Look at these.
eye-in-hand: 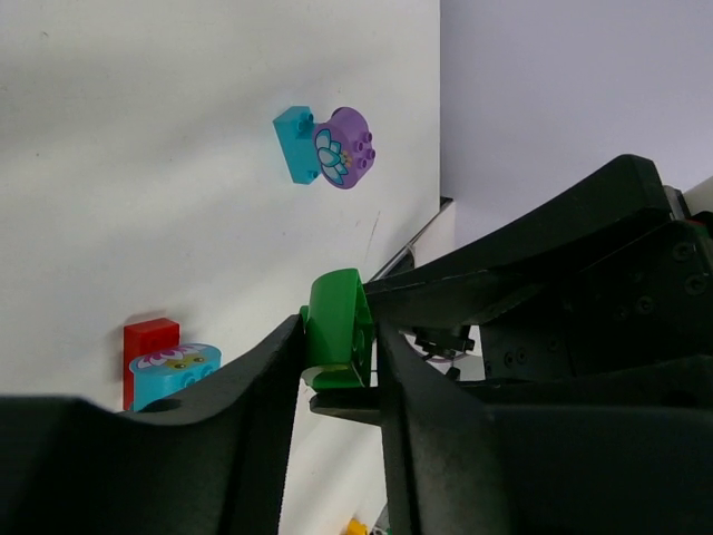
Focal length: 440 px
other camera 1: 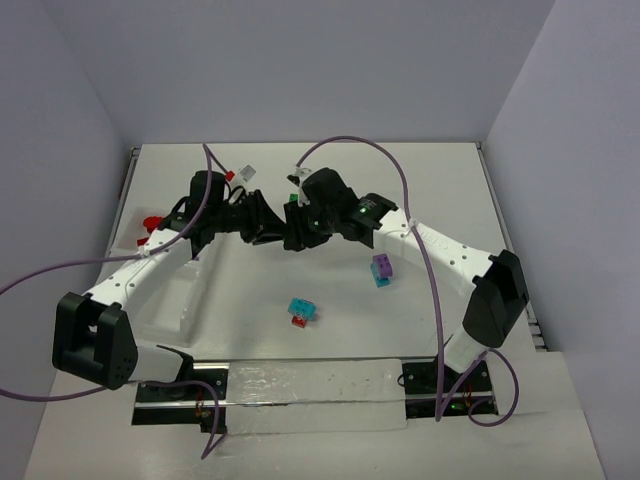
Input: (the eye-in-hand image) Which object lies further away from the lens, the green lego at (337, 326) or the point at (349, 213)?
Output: point at (349, 213)
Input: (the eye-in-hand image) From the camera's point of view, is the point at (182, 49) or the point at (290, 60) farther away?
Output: point at (290, 60)
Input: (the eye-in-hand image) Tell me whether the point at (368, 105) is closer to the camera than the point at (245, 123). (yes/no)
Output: No
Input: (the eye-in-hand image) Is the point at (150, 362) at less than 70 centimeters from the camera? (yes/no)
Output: Yes
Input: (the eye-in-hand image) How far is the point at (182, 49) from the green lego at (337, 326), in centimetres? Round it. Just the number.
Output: 25
